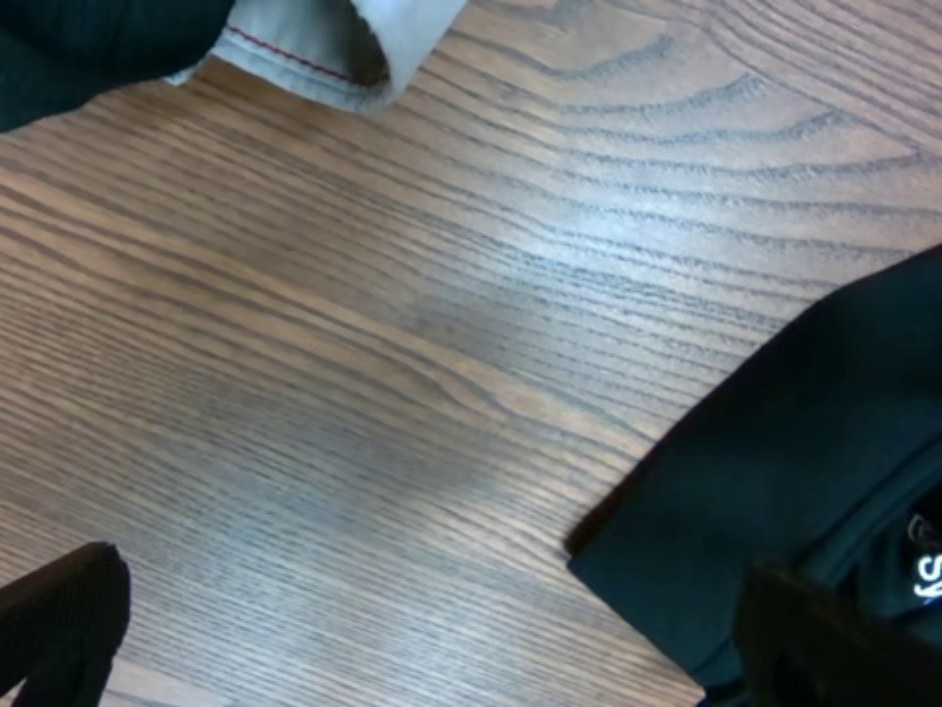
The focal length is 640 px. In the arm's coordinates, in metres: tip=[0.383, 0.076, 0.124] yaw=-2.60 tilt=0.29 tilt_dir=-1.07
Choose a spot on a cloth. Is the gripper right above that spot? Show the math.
Cloth: pixel (858, 468)
Going straight down, the gripper lands at: (429, 388)
Offset right in the picture ≈ 0.155 m
Offset up in the picture ≈ -0.027 m
Picture right, in the arm's axes = (cos(yaw), sin(yaw)) = (cos(-2.60), sin(-2.60)) = (-0.857, -0.516)
Picture up, in the arm's axes = (-sin(yaw), cos(yaw)) = (0.516, -0.857)
Move = offset right × picture right + offset up × picture up = 0.155 × (-0.857, -0.516) + (-0.027) × (0.516, -0.857) = (-0.147, -0.057) m
New position = tip + move = (0.383, 0.076) + (-0.147, -0.057) = (0.236, 0.019) m
Length of the move = √((-0.147)² + (-0.057)²) = 0.158 m
Lined up (within 0.02 m)? 0.158 ≥ 0.02, so no
